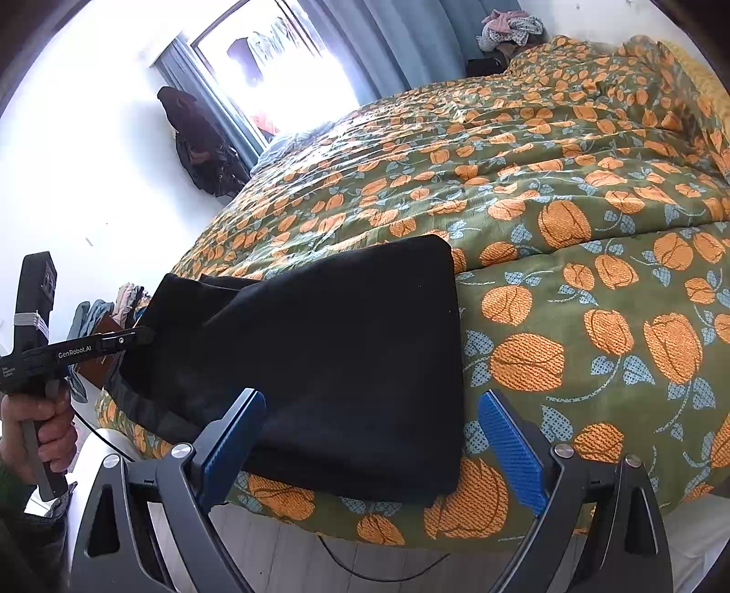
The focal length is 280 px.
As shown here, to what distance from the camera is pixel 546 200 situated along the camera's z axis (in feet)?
0.66

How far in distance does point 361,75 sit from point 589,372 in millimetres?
2541

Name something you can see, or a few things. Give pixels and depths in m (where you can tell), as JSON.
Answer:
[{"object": "pants", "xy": [337, 365], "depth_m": 0.175}, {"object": "wall", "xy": [114, 152]}]

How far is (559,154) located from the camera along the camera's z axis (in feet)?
0.88

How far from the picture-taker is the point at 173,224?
194.3 centimetres

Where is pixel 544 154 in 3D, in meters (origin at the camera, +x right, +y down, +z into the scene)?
(0.234, -0.213, 0.279)

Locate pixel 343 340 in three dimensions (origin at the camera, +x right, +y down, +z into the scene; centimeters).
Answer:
(-1.8, 1.8, 18.5)

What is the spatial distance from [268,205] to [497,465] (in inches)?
24.53

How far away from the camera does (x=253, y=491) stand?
16.3cm

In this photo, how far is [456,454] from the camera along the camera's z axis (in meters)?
0.12

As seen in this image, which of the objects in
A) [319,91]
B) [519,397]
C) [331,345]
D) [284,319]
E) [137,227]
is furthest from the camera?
[319,91]

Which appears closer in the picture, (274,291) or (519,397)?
(519,397)

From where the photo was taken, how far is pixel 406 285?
0.626ft

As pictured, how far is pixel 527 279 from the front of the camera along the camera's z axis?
0.585 ft

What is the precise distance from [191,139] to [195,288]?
2608 millimetres

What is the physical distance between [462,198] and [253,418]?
302 millimetres

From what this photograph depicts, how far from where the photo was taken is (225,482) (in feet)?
0.23

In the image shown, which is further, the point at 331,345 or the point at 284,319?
the point at 284,319
